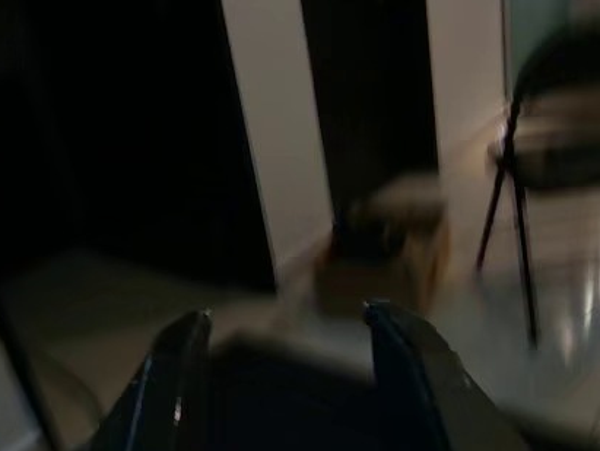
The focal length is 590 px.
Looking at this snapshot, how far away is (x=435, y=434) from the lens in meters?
0.077

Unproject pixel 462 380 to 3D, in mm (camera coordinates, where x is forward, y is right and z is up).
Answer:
(86, 23, -22)

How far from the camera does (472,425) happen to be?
77 millimetres

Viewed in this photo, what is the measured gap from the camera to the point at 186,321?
101mm

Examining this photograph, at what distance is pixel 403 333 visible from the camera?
0.097 m

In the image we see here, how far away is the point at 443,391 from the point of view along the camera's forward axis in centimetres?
8.2

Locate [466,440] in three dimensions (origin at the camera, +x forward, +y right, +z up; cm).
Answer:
(7.5, 2.0, -2.6)

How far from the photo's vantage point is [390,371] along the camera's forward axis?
0.310 feet

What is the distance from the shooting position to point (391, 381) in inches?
3.67

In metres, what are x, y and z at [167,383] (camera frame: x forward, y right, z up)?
(0.083, -0.019, -0.023)

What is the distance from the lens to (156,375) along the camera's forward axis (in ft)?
0.274

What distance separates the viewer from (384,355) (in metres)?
0.098
